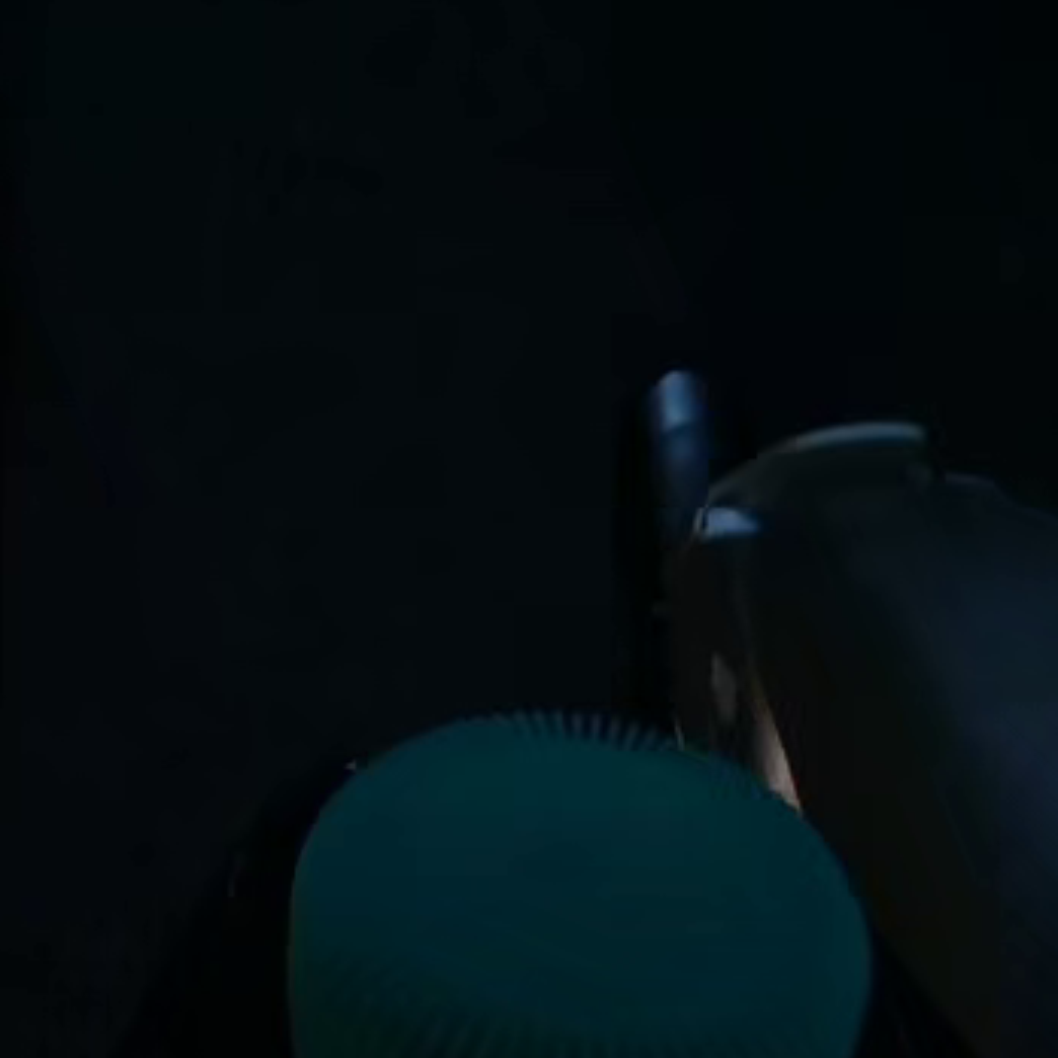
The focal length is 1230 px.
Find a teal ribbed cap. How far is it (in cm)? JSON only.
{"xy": [582, 956], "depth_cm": 6.8}
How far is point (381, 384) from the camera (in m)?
0.612
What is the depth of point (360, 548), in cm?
62.9
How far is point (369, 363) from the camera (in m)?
0.614
